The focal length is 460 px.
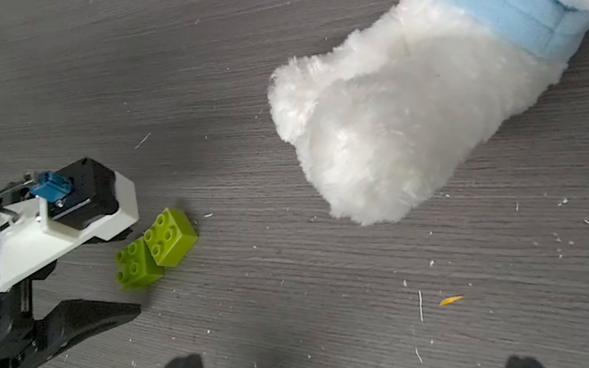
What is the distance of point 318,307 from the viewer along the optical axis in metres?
0.333

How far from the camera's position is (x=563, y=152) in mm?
255

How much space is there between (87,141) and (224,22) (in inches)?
8.05

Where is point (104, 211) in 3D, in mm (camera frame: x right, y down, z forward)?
(-115, 13, 308)

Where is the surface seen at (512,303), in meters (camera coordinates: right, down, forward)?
(0.127, 0.065, 0.260)

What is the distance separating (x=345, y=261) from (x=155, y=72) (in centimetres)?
30.0

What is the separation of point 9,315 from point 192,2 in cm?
31.4

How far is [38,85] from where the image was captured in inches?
25.17

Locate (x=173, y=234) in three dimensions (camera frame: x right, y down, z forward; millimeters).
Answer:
(-98, 36, 410)

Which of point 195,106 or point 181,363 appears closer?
point 181,363

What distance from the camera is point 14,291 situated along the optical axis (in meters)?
0.343

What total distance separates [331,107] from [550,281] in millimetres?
165

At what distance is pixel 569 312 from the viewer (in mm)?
241

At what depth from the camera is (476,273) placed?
274 millimetres

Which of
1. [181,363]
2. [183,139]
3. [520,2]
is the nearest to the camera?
[181,363]

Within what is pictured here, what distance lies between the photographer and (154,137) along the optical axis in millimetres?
478

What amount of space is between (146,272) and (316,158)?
0.263 m

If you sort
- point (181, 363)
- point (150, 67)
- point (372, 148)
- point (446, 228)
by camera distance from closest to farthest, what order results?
1. point (181, 363)
2. point (372, 148)
3. point (446, 228)
4. point (150, 67)

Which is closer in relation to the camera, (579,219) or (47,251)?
(579,219)

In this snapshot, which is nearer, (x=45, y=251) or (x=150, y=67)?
(x=45, y=251)

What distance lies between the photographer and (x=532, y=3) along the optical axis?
0.648 feet

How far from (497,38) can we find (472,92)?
0.033m

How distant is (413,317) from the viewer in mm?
293
